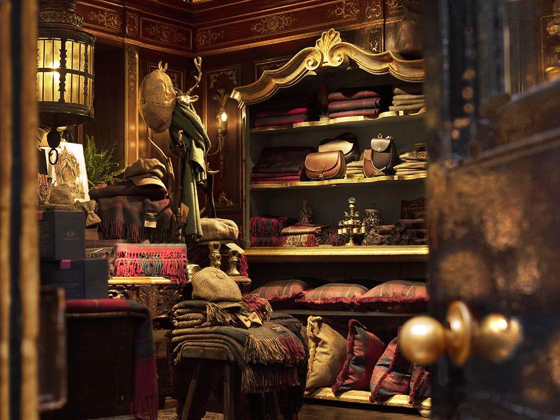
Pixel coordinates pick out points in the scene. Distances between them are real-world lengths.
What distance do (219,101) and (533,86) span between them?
18.5ft

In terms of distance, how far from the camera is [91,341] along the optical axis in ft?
6.15

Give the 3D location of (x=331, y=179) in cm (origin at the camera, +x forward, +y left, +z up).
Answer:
(554, -36, 22)

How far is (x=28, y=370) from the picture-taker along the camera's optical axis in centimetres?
81

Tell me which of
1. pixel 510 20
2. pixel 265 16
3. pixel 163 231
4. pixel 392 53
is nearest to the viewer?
pixel 510 20

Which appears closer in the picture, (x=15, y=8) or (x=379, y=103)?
(x=15, y=8)

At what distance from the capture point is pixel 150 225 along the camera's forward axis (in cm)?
425

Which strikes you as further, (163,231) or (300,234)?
(300,234)

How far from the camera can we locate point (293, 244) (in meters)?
5.58

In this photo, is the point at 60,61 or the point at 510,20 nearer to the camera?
the point at 510,20

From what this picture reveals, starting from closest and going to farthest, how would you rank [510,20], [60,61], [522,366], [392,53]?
[522,366], [510,20], [60,61], [392,53]

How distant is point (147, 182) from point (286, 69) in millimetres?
1713

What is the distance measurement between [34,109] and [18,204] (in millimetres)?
107

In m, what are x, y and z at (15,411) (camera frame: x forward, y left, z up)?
(0.82, 0.27, -0.21)

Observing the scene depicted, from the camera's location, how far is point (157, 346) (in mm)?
4404

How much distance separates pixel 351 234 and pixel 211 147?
4.78 ft

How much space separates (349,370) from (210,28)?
121 inches

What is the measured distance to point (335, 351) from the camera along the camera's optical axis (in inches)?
196

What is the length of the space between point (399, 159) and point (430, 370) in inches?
184

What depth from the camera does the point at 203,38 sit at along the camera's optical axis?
6.50m

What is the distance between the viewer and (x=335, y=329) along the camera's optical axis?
5.10 metres

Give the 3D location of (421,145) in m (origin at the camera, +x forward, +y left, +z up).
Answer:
(5.30, -0.95, 0.44)

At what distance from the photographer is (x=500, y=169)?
2.38 feet
